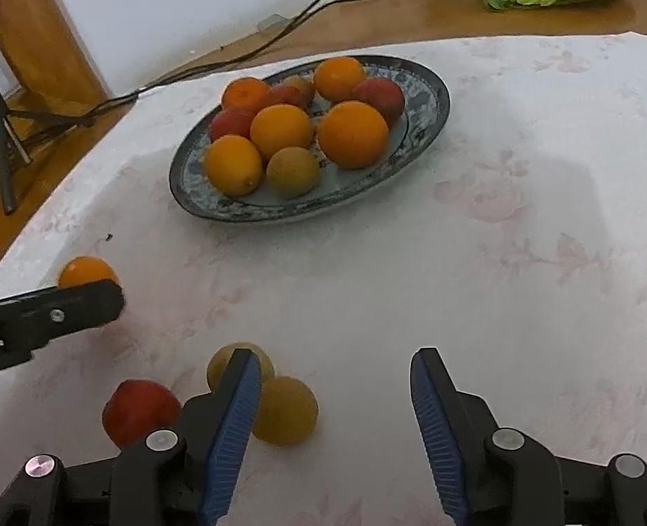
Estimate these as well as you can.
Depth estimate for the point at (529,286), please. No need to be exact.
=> Looking through the camera, the point at (529,286) is about 15 centimetres away.
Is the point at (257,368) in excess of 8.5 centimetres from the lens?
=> Yes
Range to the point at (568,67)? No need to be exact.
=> Looking through the camera, the point at (568,67) is about 24 centimetres away.
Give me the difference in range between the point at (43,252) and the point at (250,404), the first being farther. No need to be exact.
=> With the point at (250,404) set to zero depth, the point at (43,252) sits at 17 centimetres.
